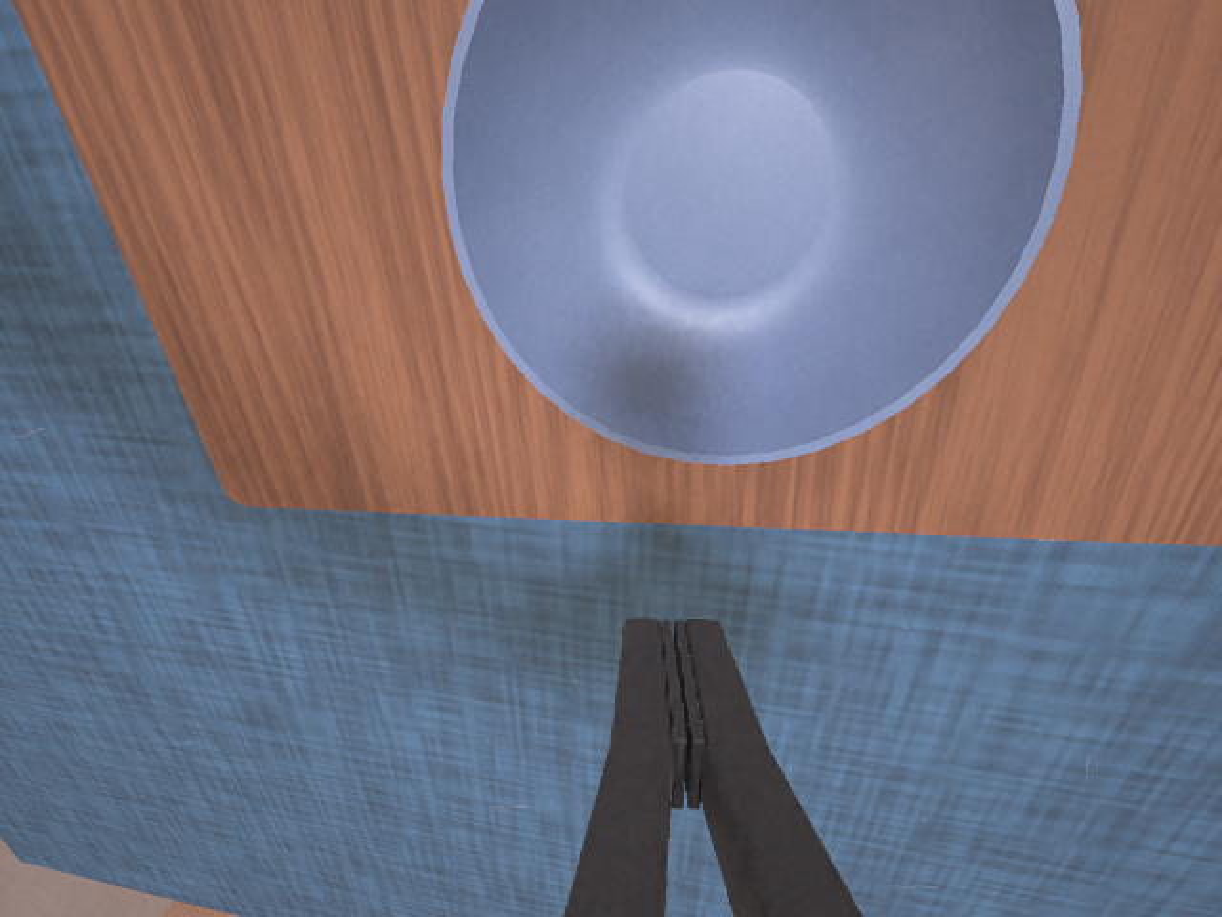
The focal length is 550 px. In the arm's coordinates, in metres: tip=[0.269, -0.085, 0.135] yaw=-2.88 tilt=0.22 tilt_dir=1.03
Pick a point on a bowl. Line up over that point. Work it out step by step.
Bowl: at (751, 203)
Spot straight below the gripper: (697, 426)
Error right in the image ≈ 0.010 m
Error up in the image ≈ 0.074 m
Image right, in the arm's axes = (cos(yaw), sin(yaw)) = (cos(-2.88), sin(-2.88)) = (-0.966, -0.259)
Image up, in the arm's axes = (-sin(yaw), cos(yaw)) = (0.259, -0.966)
Move = error right × image right + error up × image up = 0.010 × (-0.966, -0.259) + 0.074 × (0.259, -0.966) = (0.010, -0.074) m
Target = tip + move = (0.269, -0.085) + (0.010, -0.074) = (0.279, -0.159) m
Length of the move = √(0.010² + (-0.074)²) = 0.075 m
Already lined up (within 0.02 m)? 0.075 ≥ 0.02, so no
